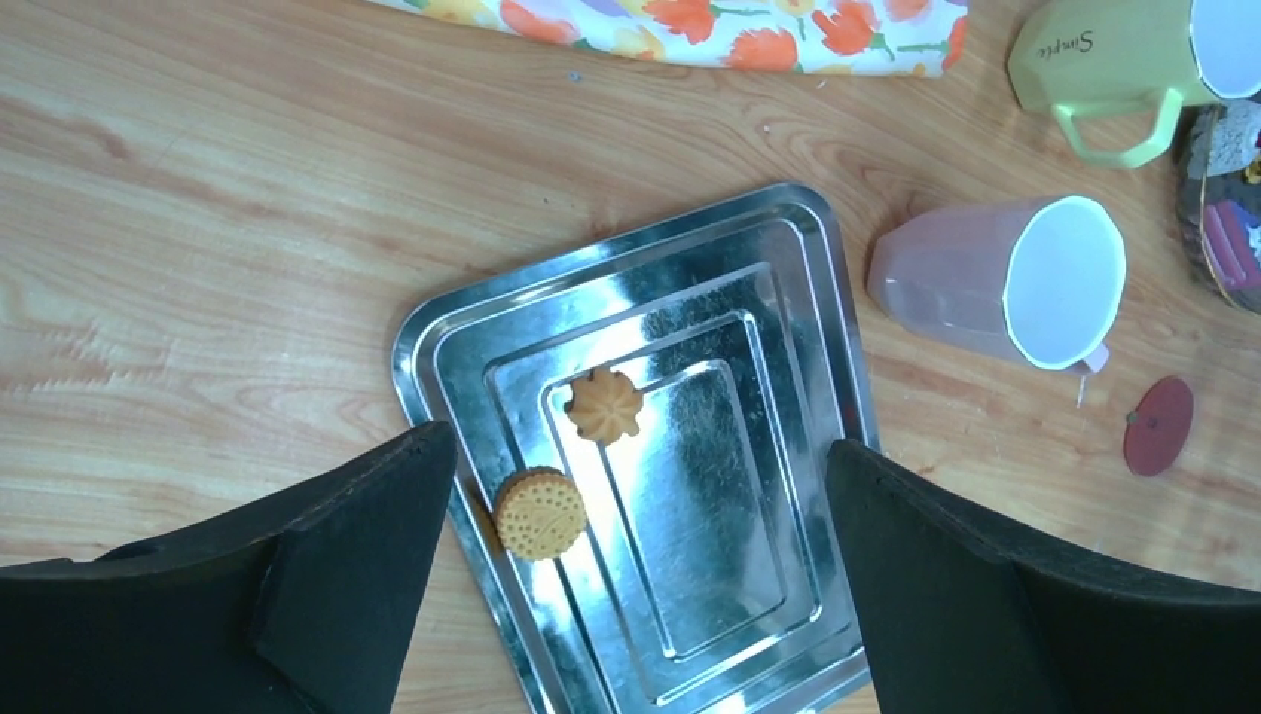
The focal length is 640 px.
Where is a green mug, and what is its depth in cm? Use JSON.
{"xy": [1110, 58], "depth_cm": 34.2}
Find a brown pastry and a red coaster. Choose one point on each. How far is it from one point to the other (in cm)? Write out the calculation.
Brown pastry: pixel (605, 402), depth ≈ 34.6 cm
Red coaster: pixel (1157, 432), depth ≈ 53.1 cm
Offset across the image ≈ 45.3 cm
Depth offset = 53.1 − 34.6 = 18.5 cm
Distance = √(offset across the image² + depth offset²) = √(45.3² + 18.5²) = 48.9 cm
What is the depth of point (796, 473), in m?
0.406
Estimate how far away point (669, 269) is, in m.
0.350
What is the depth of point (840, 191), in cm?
38.2
